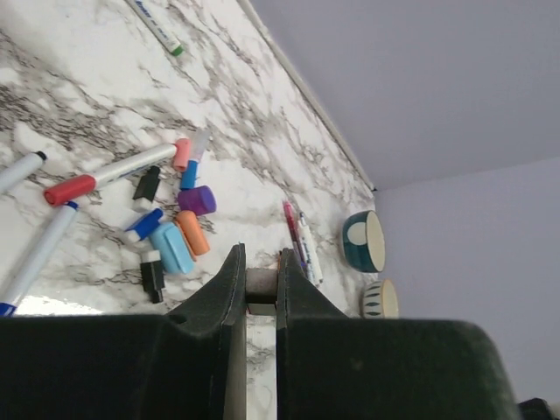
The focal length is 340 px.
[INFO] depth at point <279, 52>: 56.2 cm
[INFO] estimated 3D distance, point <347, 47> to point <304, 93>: 10.5 cm
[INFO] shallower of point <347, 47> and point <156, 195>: point <156, 195>
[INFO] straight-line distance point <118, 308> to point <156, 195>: 9.7 cm
